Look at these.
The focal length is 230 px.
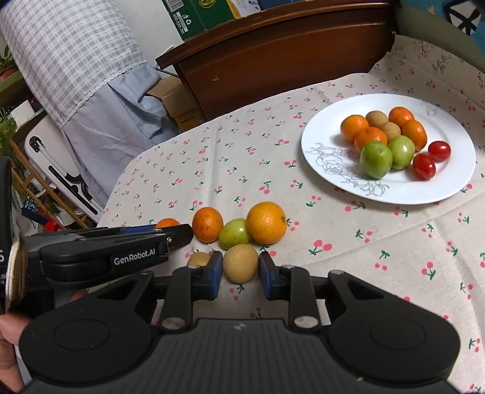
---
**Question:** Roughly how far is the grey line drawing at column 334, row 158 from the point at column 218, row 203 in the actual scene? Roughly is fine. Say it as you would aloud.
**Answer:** Thirteen centimetres

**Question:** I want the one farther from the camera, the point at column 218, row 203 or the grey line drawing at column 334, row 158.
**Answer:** The point at column 218, row 203

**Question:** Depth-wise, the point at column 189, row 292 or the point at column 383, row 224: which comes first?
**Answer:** The point at column 189, row 292

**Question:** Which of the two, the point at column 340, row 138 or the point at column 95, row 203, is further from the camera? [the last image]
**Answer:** The point at column 95, row 203

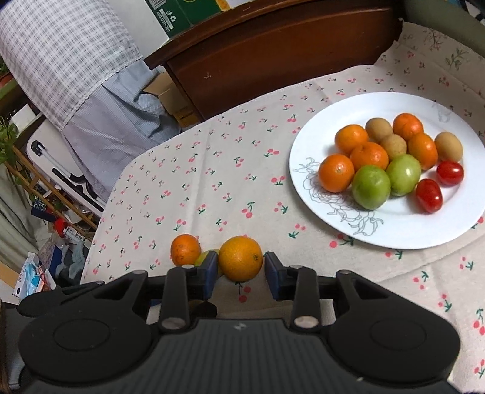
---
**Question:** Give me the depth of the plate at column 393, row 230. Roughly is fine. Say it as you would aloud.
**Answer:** Thirteen centimetres

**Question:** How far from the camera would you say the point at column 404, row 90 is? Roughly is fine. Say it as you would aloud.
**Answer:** Twenty-two centimetres

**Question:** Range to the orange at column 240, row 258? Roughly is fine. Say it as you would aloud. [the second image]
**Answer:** Fifteen centimetres

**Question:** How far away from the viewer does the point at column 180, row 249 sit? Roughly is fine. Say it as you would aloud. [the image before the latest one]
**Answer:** Twenty-two centimetres

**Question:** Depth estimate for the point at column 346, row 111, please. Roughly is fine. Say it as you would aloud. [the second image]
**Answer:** Twenty-three centimetres

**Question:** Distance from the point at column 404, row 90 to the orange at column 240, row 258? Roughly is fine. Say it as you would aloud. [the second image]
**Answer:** Thirty centimetres

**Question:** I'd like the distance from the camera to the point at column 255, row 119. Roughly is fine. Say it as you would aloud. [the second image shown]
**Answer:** Thirty-one centimetres

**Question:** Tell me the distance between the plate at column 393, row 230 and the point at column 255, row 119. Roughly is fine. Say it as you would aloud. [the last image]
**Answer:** Twenty-four centimetres

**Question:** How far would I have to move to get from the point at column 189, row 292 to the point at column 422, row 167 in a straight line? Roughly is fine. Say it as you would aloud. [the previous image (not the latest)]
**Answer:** Twenty centimetres

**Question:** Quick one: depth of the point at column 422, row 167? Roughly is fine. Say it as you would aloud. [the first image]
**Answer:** Fourteen centimetres

